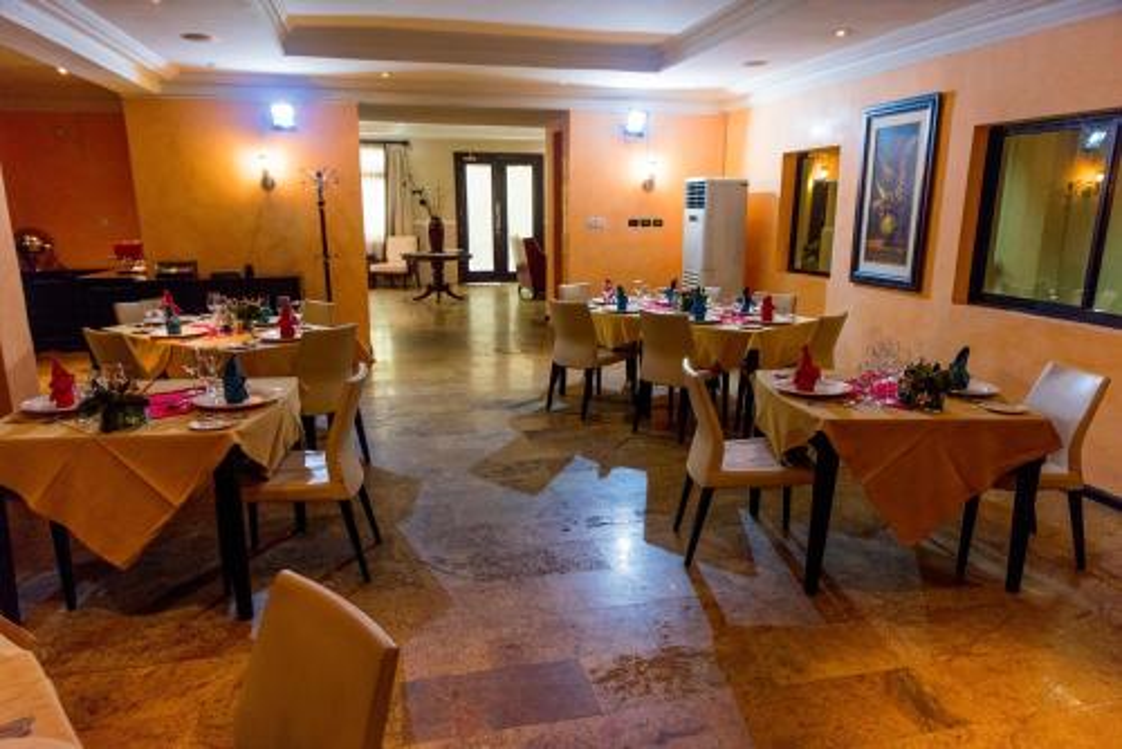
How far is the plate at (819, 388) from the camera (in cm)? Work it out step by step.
Edge pixels: (774, 387), (853, 387)
Physical size ≈ 33.9 cm
Size in pixels = 853 − 774 = 79 px
Focal length ≈ 710 px
Distance from the camera = focal length × physical size / size in pixels = 710 × 33.9 / 79 = 304.7 cm
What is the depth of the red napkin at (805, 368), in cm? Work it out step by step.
Edge pixels: (808, 346), (795, 387)
Physical size ≈ 18.4 cm
Size in pixels = √((808 − 795)² + (387 − 346)²) = 43 px
Distance from the camera = focal length × physical size / size in pixels = 710 × 18.4 / 43 = 303.8 cm
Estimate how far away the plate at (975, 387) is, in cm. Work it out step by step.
Edge pixels: (951, 390), (1000, 392)
Physical size ≈ 21.0 cm
Size in pixels = √((1000 − 951)² + (392 − 390)²) = 49 px
Distance from the camera = focal length × physical size / size in pixels = 710 × 21.0 / 49 = 304.3 cm
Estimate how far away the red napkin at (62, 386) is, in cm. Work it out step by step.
Edge pixels: (59, 359), (59, 408)
Physical size ≈ 18.5 cm
Size in pixels = 408 − 359 = 49 px
Distance from the camera = focal length × physical size / size in pixels = 710 × 18.5 / 49 = 268.1 cm
